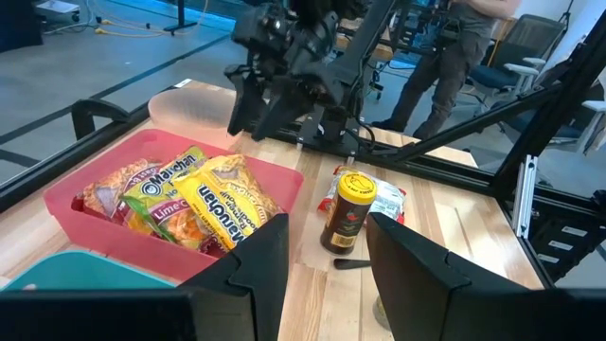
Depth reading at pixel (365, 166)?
about 619 millimeters
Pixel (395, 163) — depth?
about 623 millimeters
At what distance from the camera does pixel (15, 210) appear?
about 375 millimeters
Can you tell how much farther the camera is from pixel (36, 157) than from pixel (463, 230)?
about 1144 millimeters
